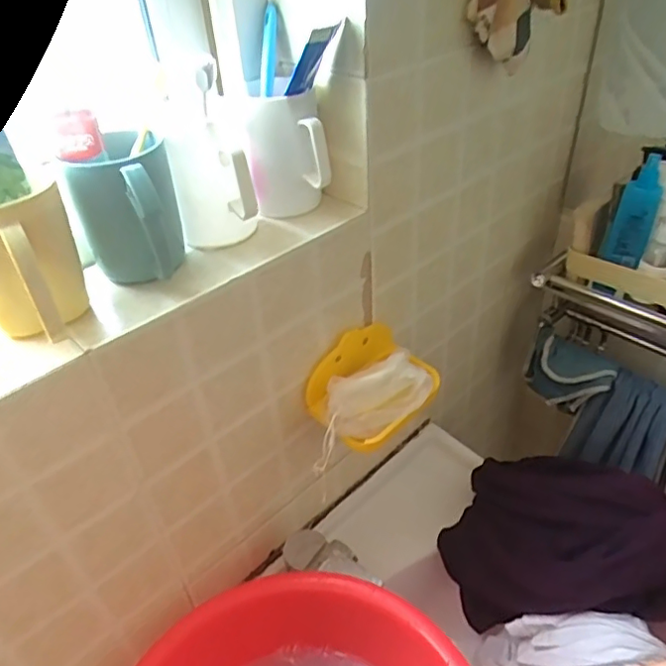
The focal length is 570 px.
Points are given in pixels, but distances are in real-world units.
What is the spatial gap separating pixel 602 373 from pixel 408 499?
322 mm

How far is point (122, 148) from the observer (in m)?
0.470

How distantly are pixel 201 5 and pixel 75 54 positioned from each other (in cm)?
27.5

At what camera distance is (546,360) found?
84.3cm

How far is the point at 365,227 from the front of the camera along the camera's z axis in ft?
1.878

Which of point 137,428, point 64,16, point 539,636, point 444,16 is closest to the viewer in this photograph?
point 137,428

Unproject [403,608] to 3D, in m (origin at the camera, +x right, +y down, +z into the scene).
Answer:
(0.069, 0.269, 0.553)

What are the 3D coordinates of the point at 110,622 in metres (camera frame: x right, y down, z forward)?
(-0.212, 0.276, 0.539)

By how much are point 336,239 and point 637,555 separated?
0.441 meters

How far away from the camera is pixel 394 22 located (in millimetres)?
503

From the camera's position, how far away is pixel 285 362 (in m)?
0.579

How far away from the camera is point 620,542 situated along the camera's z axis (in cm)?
57.9

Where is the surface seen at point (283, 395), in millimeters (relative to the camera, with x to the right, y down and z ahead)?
(-52, 66, 595)

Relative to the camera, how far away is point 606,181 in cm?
84.2

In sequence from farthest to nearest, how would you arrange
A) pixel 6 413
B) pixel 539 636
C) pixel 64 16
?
1. pixel 64 16
2. pixel 539 636
3. pixel 6 413

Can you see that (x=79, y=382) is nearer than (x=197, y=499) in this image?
Yes

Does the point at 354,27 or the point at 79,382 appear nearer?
the point at 79,382

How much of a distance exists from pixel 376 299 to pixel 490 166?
8.82 inches

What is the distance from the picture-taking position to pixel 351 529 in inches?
30.36

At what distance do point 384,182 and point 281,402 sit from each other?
0.816ft

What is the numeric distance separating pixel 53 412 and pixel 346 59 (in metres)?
0.380

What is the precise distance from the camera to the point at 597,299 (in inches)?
29.47

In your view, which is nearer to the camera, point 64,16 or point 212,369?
point 212,369
